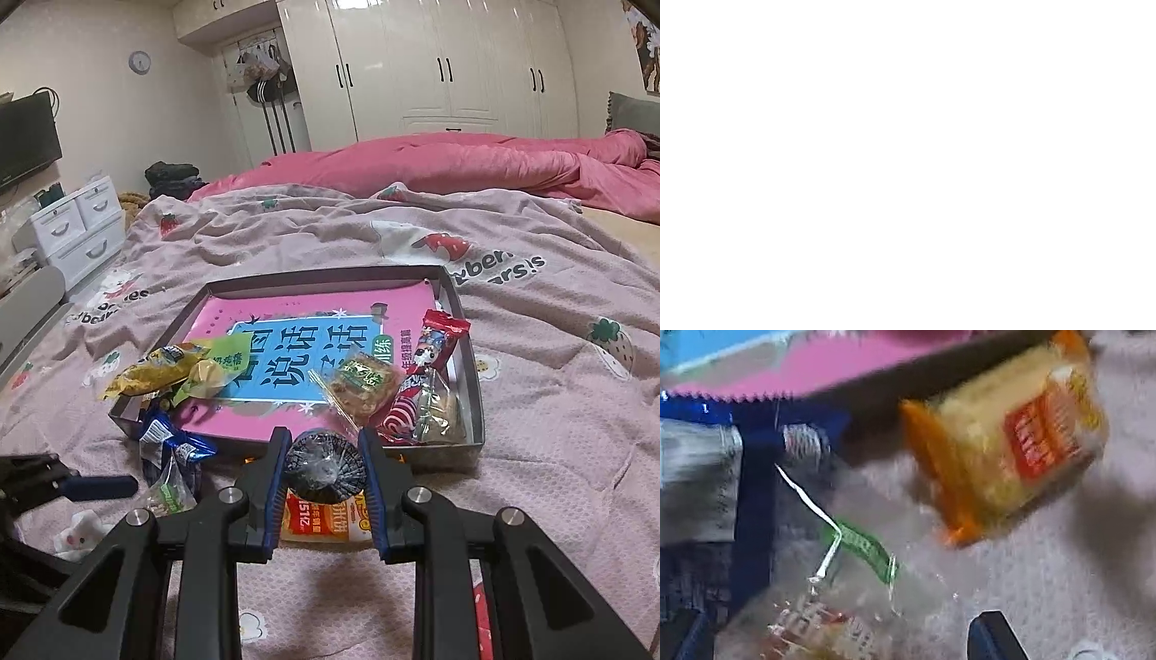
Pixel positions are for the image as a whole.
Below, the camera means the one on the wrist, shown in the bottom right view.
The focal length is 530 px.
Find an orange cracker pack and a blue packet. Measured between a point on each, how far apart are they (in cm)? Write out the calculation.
Orange cracker pack: at (1015, 434), depth ≈ 17.4 cm
Blue packet: at (695, 498), depth ≈ 12.3 cm
Difference across the image ≈ 9.6 cm
Depth difference = 17.4 − 12.3 = 5.1 cm
Total distance = √(difference across the image² + depth difference²) = √(9.6² + 5.1²) = 10.9 cm
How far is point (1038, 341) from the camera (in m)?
0.202
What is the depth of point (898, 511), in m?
0.178
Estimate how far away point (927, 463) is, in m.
0.170
